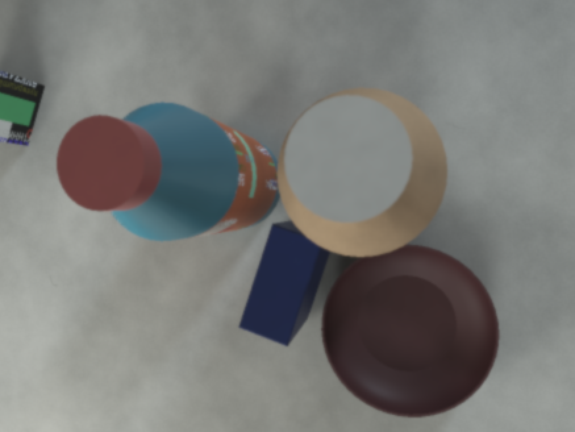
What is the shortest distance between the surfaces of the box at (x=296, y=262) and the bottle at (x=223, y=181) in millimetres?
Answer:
14 millimeters
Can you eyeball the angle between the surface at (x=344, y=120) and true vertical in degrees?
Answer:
90 deg
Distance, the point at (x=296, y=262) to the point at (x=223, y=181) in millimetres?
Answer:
61 millimeters
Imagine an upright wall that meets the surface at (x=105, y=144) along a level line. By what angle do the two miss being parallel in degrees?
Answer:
90 deg
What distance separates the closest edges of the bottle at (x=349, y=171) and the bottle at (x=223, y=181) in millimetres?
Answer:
23 millimeters
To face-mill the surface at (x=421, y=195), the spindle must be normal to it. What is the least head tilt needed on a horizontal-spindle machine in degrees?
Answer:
23 deg
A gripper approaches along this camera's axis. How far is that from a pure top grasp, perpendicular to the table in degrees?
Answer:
11 deg
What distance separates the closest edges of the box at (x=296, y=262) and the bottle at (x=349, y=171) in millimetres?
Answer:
6 millimeters
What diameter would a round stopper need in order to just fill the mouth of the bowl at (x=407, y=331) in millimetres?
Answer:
86 millimeters
